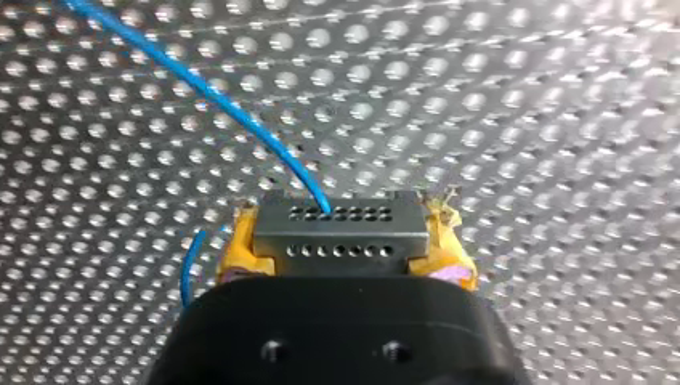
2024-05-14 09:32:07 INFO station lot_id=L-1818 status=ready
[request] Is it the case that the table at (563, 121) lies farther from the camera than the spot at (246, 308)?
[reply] Yes.
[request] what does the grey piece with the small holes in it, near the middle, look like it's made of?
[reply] metal
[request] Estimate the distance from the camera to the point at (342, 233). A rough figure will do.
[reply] 0.12 m or so.
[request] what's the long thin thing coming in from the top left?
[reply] a blue wire or cable
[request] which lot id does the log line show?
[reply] the lot id in the log is L-1818.
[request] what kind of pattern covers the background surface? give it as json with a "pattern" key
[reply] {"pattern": "rows of round dots"}
